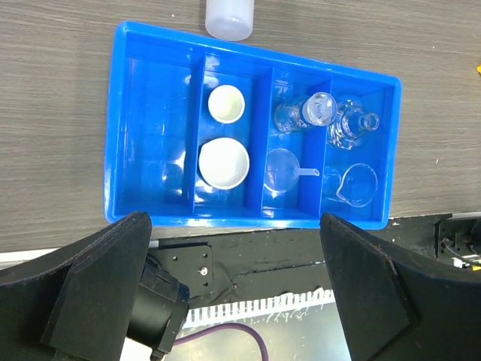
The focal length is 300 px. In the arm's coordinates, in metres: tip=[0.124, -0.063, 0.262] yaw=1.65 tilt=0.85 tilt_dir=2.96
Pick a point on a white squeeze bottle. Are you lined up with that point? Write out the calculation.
White squeeze bottle: at (229, 18)
Where the gripper would land if lowered vertically: (183, 184)
Error right in the picture ~ 0.050 m
Error up in the picture ~ 0.194 m
Picture right, in the arm's axes = (cos(yaw), sin(yaw)) = (cos(1.65), sin(1.65)) = (-0.079, 0.997)
Picture up, in the arm's axes = (-sin(yaw), cos(yaw)) = (-0.997, -0.079)
Move = error right * picture right + error up * picture up = 0.050 * (-0.079, 0.997) + 0.194 * (-0.997, -0.079) = (-0.197, 0.035) m
New position = tip + move = (0.124, -0.063) + (-0.197, 0.035) = (-0.073, -0.028) m
Length of the move = sqrt((-0.197)**2 + 0.035**2) = 0.200 m
Lined up (within 0.02 m)? 0.200 >= 0.02, so no
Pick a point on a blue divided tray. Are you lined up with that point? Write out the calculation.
Blue divided tray: at (166, 71)
Where the gripper would land if lowered vertically: (183, 184)
Error right in the picture ~ -0.019 m
Error up in the picture ~ 0.142 m
Picture right, in the arm's axes = (cos(yaw), sin(yaw)) = (cos(1.65), sin(1.65)) = (-0.079, 0.997)
Picture up, in the arm's axes = (-sin(yaw), cos(yaw)) = (-0.997, -0.079)
Move = error right * picture right + error up * picture up = -0.019 * (-0.079, 0.997) + 0.142 * (-0.997, -0.079) = (-0.140, -0.030) m
New position = tip + move = (0.124, -0.063) + (-0.140, -0.030) = (-0.016, -0.093) m
Length of the move = sqrt((-0.140)**2 + (-0.030)**2) = 0.143 m
Lined up (within 0.02 m)? 0.143 >= 0.02, so no
